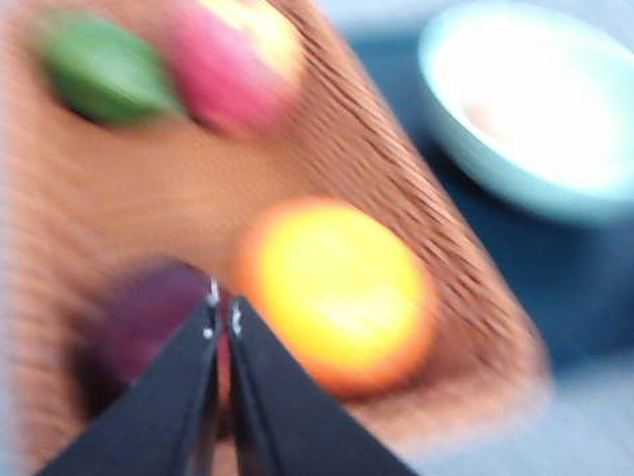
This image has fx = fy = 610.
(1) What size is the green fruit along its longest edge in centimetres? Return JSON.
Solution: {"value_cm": 10.2}
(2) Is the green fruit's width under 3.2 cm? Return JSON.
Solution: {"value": false}
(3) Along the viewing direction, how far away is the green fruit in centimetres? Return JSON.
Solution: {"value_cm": 34.2}
